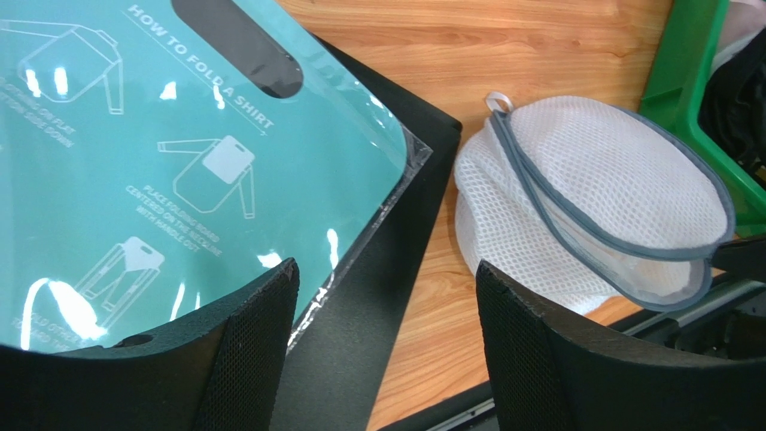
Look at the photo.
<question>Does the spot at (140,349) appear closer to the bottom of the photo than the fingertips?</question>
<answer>yes</answer>
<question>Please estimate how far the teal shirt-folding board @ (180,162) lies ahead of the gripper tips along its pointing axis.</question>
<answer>approximately 7.7 centimetres</answer>
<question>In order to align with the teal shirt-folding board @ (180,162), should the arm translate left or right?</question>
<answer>left</answer>
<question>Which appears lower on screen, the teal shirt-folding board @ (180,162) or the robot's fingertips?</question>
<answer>the robot's fingertips</answer>
